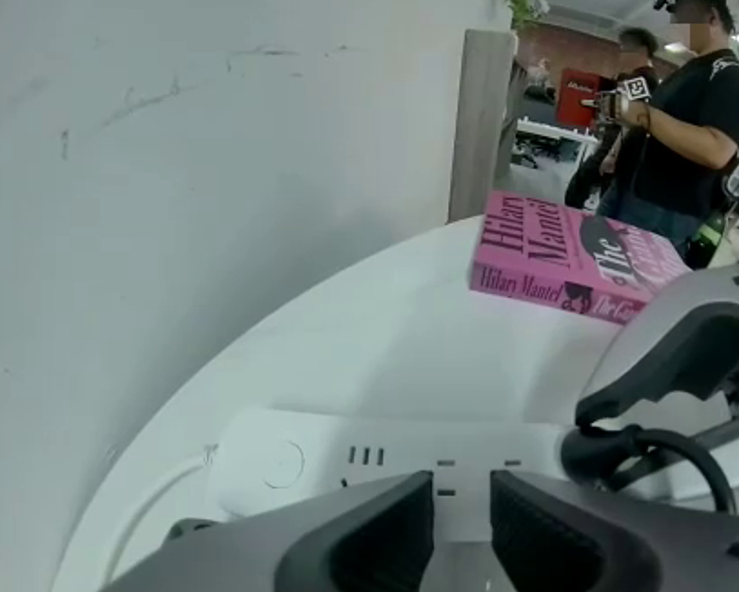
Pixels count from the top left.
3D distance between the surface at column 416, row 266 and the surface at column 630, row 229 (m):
0.271
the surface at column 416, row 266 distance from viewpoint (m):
0.248
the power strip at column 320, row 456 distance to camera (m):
0.129
